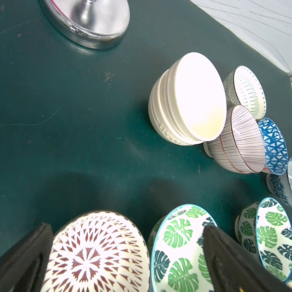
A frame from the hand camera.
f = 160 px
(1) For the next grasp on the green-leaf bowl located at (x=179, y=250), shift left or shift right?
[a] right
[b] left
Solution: a
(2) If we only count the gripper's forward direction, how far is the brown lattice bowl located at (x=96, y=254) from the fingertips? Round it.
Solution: 2 in.
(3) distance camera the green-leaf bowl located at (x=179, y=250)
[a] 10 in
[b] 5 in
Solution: a
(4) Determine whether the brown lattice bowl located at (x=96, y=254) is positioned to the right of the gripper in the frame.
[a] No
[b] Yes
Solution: a
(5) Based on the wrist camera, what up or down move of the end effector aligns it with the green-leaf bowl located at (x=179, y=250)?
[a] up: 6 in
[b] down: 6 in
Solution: b
